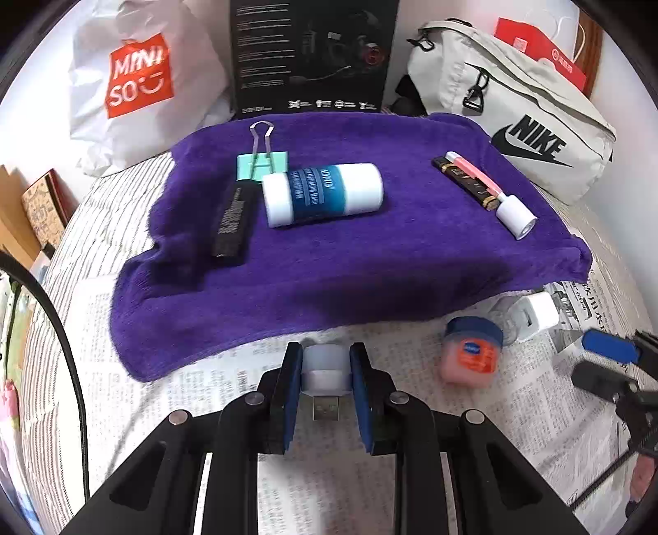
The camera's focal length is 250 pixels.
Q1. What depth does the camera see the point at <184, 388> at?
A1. 4.5 in

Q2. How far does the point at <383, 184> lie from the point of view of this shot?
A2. 8.0 in

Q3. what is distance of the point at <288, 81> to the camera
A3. 9.8 in

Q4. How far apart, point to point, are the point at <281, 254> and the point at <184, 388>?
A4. 3.9 in

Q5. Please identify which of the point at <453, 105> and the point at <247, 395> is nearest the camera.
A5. the point at <247, 395>

